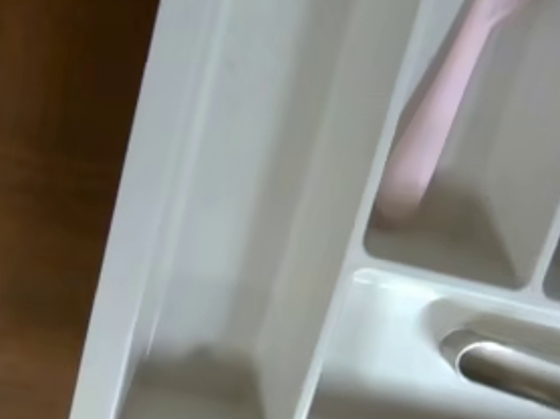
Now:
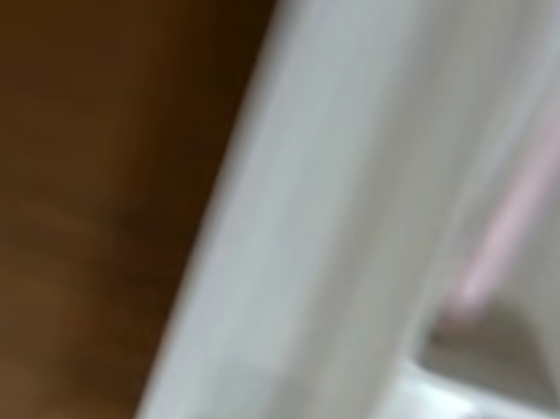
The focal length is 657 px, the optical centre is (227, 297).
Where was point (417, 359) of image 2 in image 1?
[372, 251]
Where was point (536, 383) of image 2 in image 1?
[494, 263]
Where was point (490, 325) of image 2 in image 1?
[441, 208]
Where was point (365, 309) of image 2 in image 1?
[312, 204]
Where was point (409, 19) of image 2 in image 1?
out of view
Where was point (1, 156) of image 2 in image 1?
out of view
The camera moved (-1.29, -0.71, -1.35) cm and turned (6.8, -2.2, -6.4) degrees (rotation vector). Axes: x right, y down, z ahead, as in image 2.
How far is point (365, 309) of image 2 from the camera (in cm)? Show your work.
Same point in image 1: (312, 204)
Lens distortion: small
With the camera's turn undone = (312, 204) rotated by (-6.8, 2.2, 6.4) degrees = (342, 294)
Shift in x = 342 - 365 = -23 px
Pixels from centre = 342 - 227 = 115 px
Depth = (focal length * move right - pixels from centre * move ahead) / shift = (657 * (-1.29) - 115 * (-1.35)) / (-23) = (-847.53 - (-155.25)) / (-23) = -692.28 / (-23) = 30.1 cm
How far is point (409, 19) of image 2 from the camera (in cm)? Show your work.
Same point in image 1: out of view, so can't triangulate
Estimated depth ~ 28.9 cm
